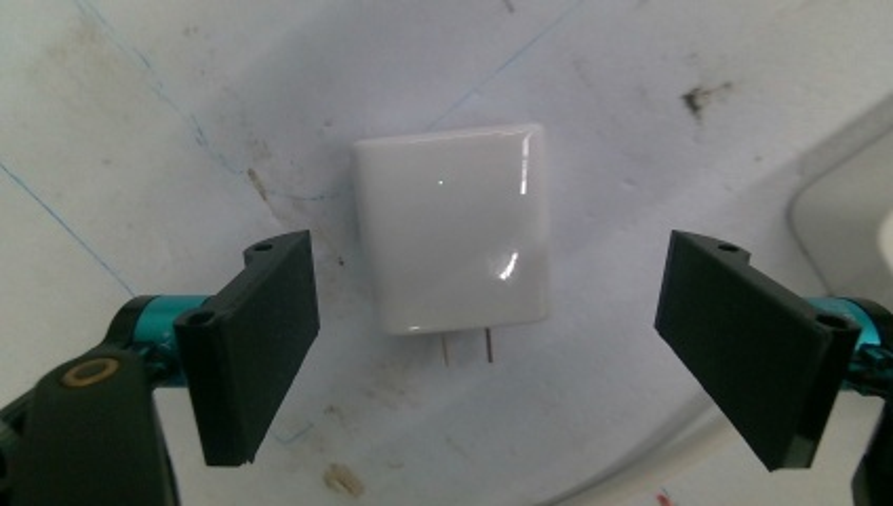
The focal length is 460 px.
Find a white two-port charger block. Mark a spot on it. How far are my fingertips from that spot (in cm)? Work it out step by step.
Where the fingertips would meet: at (487, 261), depth ≈ 11.2 cm
White two-port charger block: at (451, 184), depth ≈ 10.5 cm
Ahead = object depth - fingertip depth = 10.5 - 11.2 = -0.7 cm
Right of the fingertips ≈ -0.9 cm
Down from the fingertips ≈ -1.8 cm
Straight-line distance = √(ahead² + right² + down²) = √((-0.7)² + (-0.9)² + (-1.8)²) = 2.1 cm
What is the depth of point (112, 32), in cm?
12.4
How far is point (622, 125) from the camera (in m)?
0.13
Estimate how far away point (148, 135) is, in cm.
13.0
